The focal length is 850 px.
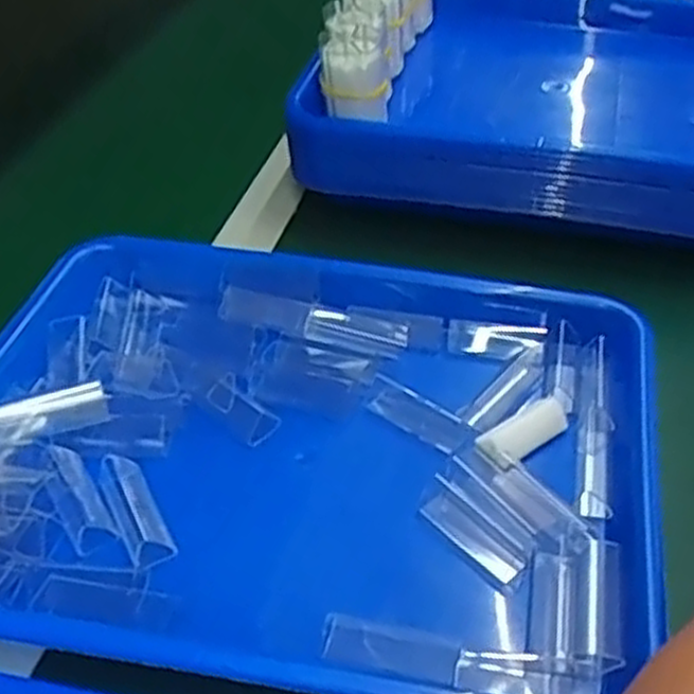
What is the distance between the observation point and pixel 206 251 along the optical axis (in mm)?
498

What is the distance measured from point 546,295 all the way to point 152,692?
0.281m

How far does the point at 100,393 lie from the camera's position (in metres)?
0.413

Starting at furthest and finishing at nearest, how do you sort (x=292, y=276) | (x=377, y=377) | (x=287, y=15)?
(x=287, y=15) > (x=292, y=276) > (x=377, y=377)

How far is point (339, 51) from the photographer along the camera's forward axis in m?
0.510

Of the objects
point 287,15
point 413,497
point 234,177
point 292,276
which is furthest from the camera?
point 234,177

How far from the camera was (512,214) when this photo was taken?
1.731ft

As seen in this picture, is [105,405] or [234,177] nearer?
[105,405]

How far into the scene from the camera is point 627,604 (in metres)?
0.382

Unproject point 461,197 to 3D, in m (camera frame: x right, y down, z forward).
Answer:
(0.072, -0.093, 0.529)

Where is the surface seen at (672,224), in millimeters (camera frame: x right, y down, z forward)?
(195, -74, 497)

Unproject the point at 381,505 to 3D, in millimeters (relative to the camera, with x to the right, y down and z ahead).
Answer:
(17, 74, 394)

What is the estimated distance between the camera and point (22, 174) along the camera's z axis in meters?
1.654

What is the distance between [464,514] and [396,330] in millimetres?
123

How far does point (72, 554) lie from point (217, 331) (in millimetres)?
144

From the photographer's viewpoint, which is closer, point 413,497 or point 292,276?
point 413,497

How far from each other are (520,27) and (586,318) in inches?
11.98

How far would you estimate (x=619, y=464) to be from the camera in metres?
0.425

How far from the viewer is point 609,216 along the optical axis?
0.509 meters

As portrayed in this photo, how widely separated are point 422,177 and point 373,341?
0.131 metres

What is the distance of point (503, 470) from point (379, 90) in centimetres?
26.1

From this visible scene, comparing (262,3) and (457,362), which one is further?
(262,3)

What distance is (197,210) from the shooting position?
1.504 meters
